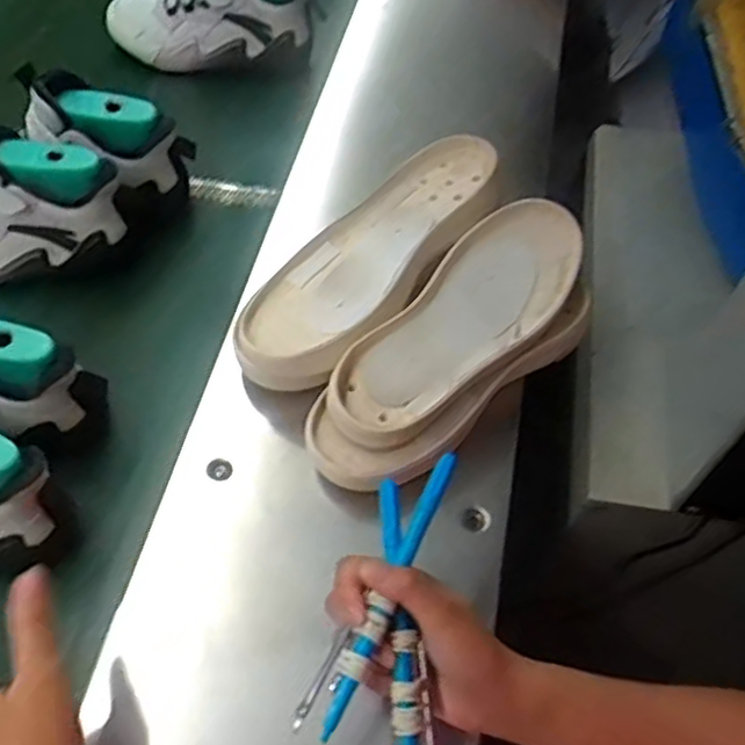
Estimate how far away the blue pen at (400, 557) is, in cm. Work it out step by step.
Edges: (445, 452), (409, 744)
Physical size parallel to the image plane ≈ 16.2 cm
Apparent size = √((445 − 409)² + (744 − 452)²) = 294 px
Focal length ≈ 760 px
Distance = focal length × physical size / apparent size = 760 × 16.2 / 294 = 41.9 cm
